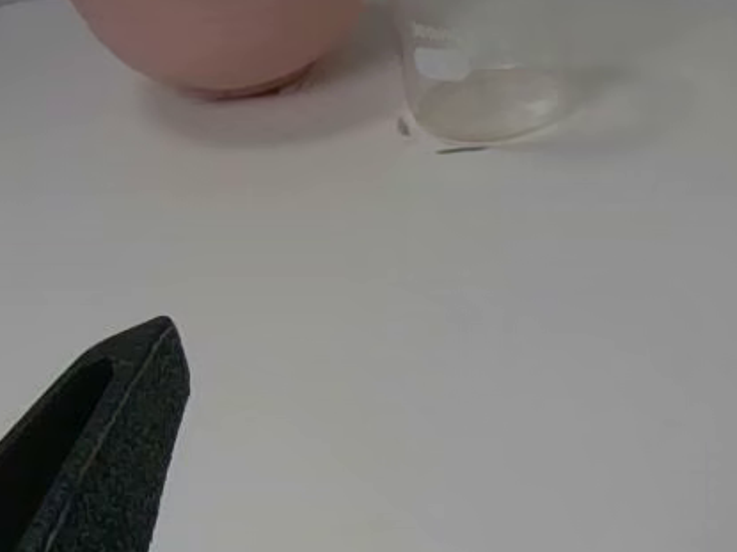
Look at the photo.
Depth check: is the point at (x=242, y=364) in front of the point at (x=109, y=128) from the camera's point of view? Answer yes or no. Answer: Yes.
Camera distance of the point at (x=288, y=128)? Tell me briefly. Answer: The point at (x=288, y=128) sits about 21.0 inches away.
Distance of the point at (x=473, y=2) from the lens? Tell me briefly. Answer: Looks like 20.9 inches.
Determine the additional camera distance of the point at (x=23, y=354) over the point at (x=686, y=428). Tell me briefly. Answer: 3.8 inches.
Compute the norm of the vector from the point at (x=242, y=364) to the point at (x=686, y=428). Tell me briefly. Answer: 6.1 inches or so.
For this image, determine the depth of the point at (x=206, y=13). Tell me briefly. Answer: 20.3 inches.
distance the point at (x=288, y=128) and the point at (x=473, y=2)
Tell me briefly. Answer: The distance is about 4.0 inches.
